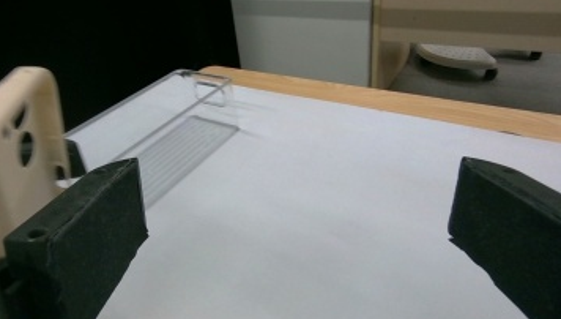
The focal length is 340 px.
Could you check which is nearer to the camera, pixel (536, 239) or pixel (49, 191)? -> pixel (536, 239)
What's the range from the camera to pixel (345, 275) in inches? Leave out the unit. -> 10.8
Distance of pixel (345, 275) relative to pixel (558, 210) in inches? Leave out the unit. -> 8.6
Need to know the nearer one: pixel (284, 41) or pixel (558, 210). -> pixel (558, 210)
How far off is pixel (530, 261) from whoever took this picture in inches? Leave out the unit. -> 3.0
